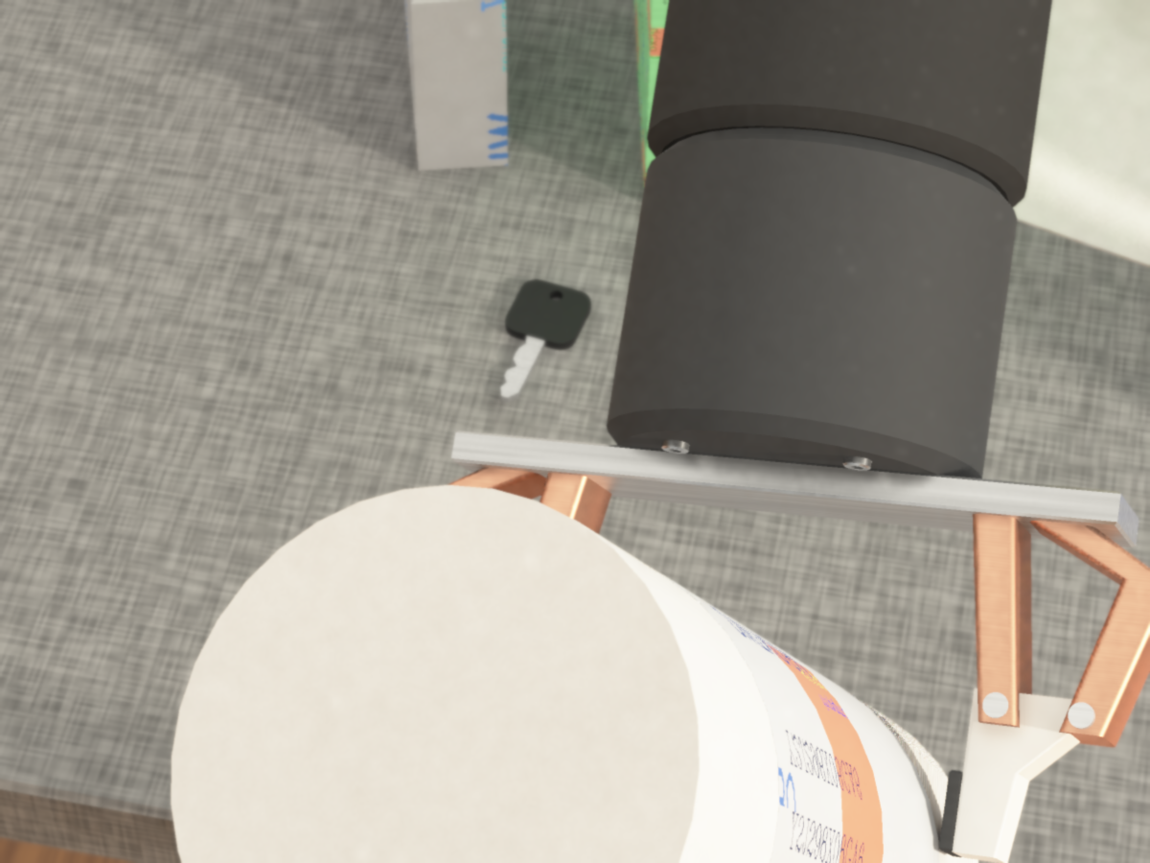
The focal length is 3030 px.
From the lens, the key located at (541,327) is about 89.2 centimetres away.
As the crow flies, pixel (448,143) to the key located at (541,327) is 7.4 centimetres.
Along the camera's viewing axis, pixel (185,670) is 81.7 centimetres out.
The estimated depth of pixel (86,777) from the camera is 79.5 centimetres.
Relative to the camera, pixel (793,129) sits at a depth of 53.8 centimetres.
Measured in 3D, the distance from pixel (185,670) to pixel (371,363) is 11.9 centimetres.
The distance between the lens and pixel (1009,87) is 54.8 centimetres.
